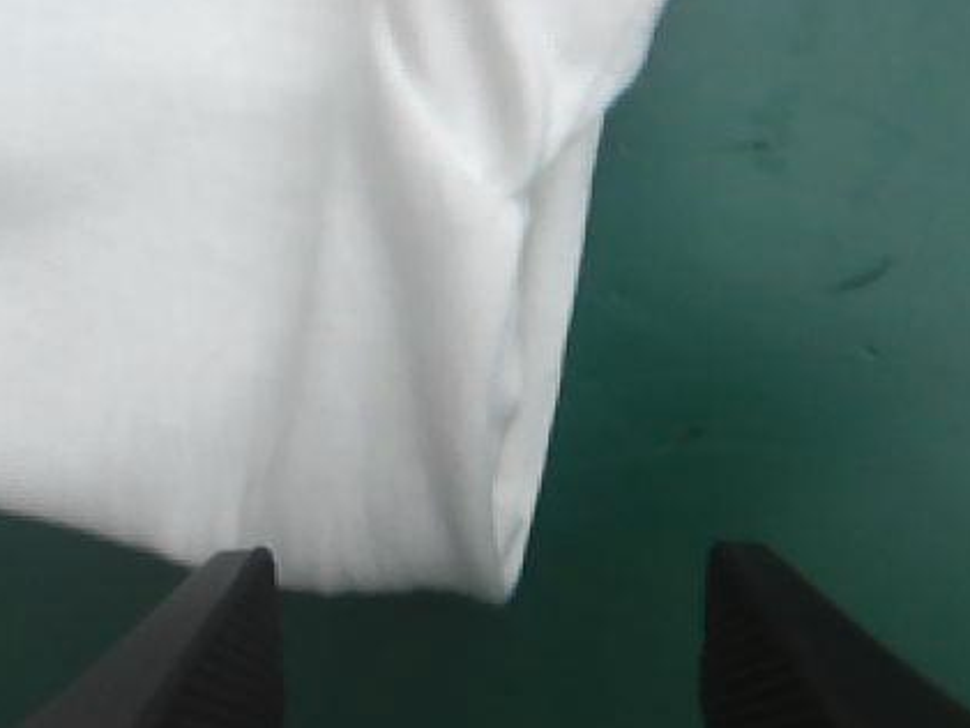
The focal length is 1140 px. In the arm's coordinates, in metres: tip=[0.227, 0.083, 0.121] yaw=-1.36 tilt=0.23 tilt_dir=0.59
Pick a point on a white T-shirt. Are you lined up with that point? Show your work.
White T-shirt: at (162, 157)
Spot straight below the gripper: (493, 540)
Error right in the picture ~ -0.045 m
Error up in the picture ~ 0.049 m
Picture right, in the arm's axes = (cos(yaw), sin(yaw)) = (cos(-1.36), sin(-1.36)) = (0.209, -0.978)
Picture up, in the arm's axes = (-sin(yaw), cos(yaw)) = (0.978, 0.209)
Move = error right * picture right + error up * picture up = -0.045 * (0.209, -0.978) + 0.049 * (0.978, 0.209) = (0.039, 0.054) m
Goal = tip + move = (0.227, 0.083) + (0.039, 0.054) = (0.266, 0.137) m
Distance to move = sqrt(0.039**2 + 0.054**2) = 0.067 m
Lined up (within 0.02 m)? 0.067 >= 0.02, so no
